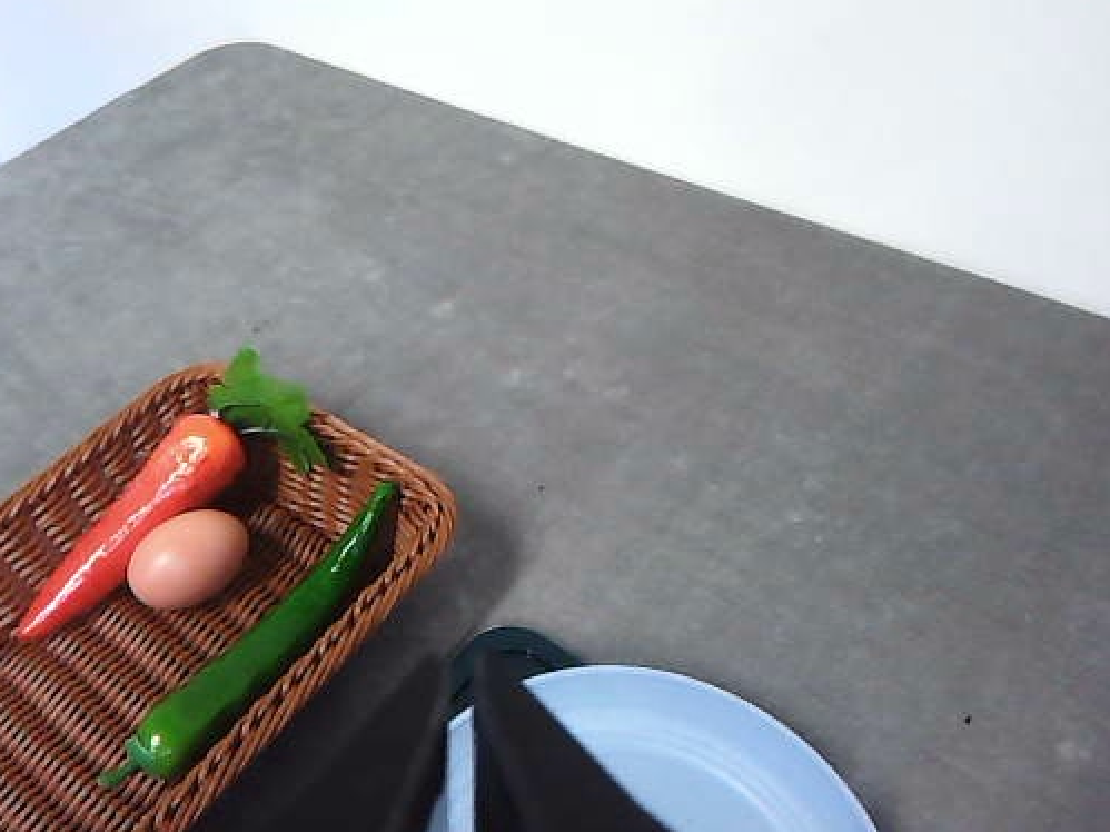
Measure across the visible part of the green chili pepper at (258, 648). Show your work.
Actual size ≈ 14.5 cm
Edge pixels: (139, 768), (376, 531)
Size in the image = √((376 - 139)² + (768 - 531)²) = 335 px
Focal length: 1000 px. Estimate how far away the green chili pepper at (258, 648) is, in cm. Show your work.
Distance = focal length · actual size / size in the image = 1000 · 14.5 / 335 = 43.3 cm
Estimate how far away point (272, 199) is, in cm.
77.7
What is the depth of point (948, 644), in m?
0.464
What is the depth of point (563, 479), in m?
0.554
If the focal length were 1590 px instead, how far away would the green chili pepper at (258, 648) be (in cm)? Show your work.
Distance = focal length · actual size / size in the image = 1590 · 14.5 / 335 = 68.8 cm
